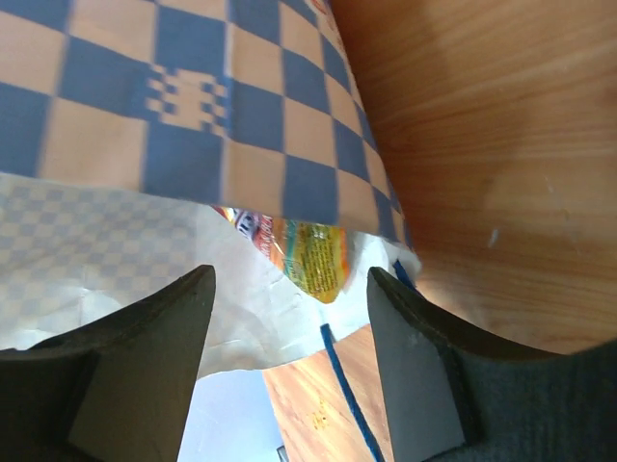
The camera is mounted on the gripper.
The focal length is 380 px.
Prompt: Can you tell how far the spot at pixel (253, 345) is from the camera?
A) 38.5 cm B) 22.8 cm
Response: B)

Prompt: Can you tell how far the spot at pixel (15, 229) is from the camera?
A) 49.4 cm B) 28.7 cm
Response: B)

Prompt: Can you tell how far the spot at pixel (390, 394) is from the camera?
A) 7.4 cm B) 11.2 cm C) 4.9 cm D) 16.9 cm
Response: B)

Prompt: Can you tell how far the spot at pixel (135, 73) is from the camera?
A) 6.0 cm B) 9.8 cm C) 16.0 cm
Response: A)

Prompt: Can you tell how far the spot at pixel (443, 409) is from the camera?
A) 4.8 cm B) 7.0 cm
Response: B)

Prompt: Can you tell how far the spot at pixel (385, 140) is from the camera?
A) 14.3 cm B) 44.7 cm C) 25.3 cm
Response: A)

